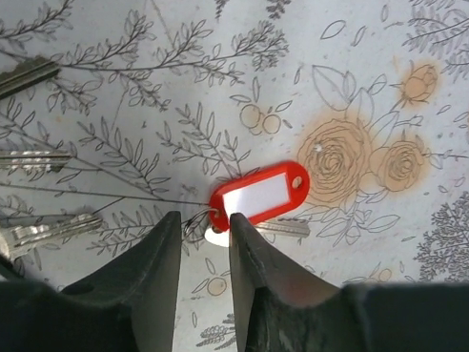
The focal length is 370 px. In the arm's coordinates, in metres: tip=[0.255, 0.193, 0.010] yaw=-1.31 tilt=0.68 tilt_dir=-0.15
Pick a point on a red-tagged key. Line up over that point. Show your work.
Red-tagged key: pixel (275, 190)
Going straight down, the gripper lands at: (199, 216)
Gap right in the image: about 0.033 m
Gap up in the image: about 0.009 m
Image right, in the arm's axes = (cos(yaw), sin(yaw)) = (cos(-1.31), sin(-1.31)) = (0.258, -0.966)
Image up, in the arm's axes = (-sin(yaw), cos(yaw)) = (0.966, 0.258)
Move = gap right * image right + gap up * image up = 0.033 * (0.258, -0.966) + 0.009 * (0.966, 0.258) = (0.017, -0.030) m
New position = tip + move = (0.255, 0.193) + (0.017, -0.030) = (0.272, 0.163) m
Length of the move = sqrt(0.017^2 + (-0.030)^2) = 0.034 m
Lined up to begin with (within 0.02 m)? 0.034 >= 0.02, so no
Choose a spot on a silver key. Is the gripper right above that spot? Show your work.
Silver key: pixel (10, 242)
Going straight down, the gripper lands at: (199, 216)
Gap right in the image: about -0.072 m
Gap up in the image: about -0.002 m
Image right, in the arm's axes = (cos(yaw), sin(yaw)) = (cos(-1.31), sin(-1.31)) = (0.258, -0.966)
Image up, in the arm's axes = (-sin(yaw), cos(yaw)) = (0.966, 0.258)
Move = gap right * image right + gap up * image up = -0.072 * (0.258, -0.966) + (-0.002) * (0.966, 0.258) = (-0.021, 0.069) m
New position = tip + move = (0.255, 0.193) + (-0.021, 0.069) = (0.234, 0.262) m
Length of the move = sqrt((-0.021)^2 + 0.069^2) = 0.072 m
Lined up (within 0.02 m)? 0.072 >= 0.02, so no
